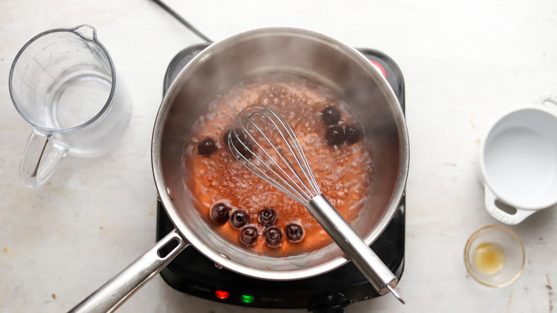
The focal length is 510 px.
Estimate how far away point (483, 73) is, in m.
0.474
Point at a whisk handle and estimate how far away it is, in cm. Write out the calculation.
Position in the image: (352, 244)
Endpoints: (311, 199), (390, 289)
Apparent size = √((390 − 311)² + (289 − 199)²) = 120 px
True size ≈ 7.5 cm
Depth = focal length × true size / apparent size = 510 × 7.5 / 120 = 31.9 cm
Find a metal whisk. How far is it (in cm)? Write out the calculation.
Position in the image: (300, 184)
Endpoints: (238, 114), (403, 303)
Apparent size = √((403 − 238)² + (303 − 114)²) = 251 px
True size ≈ 20.8 cm
Depth = focal length × true size / apparent size = 510 × 20.8 / 251 = 42.3 cm
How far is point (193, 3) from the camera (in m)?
0.470
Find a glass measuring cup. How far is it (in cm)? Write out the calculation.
Position in the image: (66, 99)
Endpoints: (40, 185), (73, 28)
Apparent size = √((73 − 40)² + (185 − 28)²) = 160 px
True size ≈ 13.7 cm
Depth = focal length × true size / apparent size = 510 × 13.7 / 160 = 43.7 cm
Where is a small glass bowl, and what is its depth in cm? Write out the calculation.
Position in the image: (491, 256)
Endpoints: (480, 229), (508, 284)
Apparent size = √((508 − 480)² + (284 − 229)²) = 62 px
True size ≈ 5.5 cm
Depth = focal length × true size / apparent size = 510 × 5.5 / 62 = 45.2 cm
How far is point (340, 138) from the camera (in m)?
0.427
